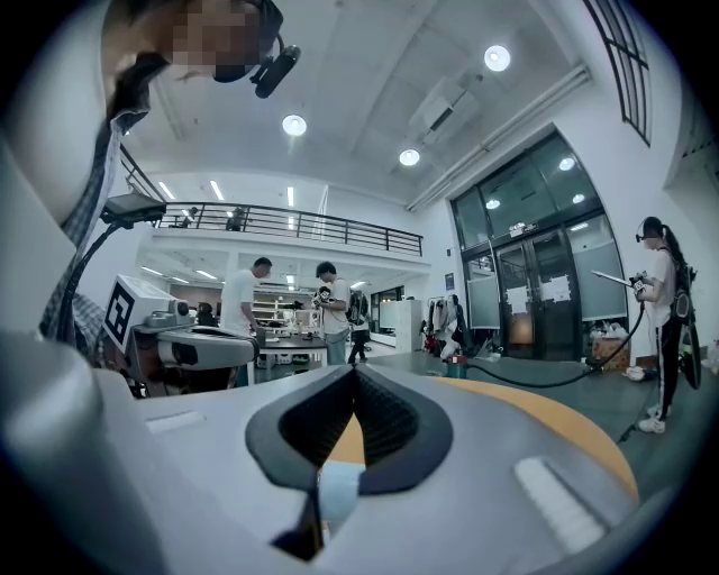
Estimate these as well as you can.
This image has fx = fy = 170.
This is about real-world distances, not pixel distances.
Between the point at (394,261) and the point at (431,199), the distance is 2.05 m.
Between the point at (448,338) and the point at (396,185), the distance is 4.21 m.
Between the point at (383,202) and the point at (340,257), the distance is 2.25 m.
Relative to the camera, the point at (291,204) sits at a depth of 5.29 m.
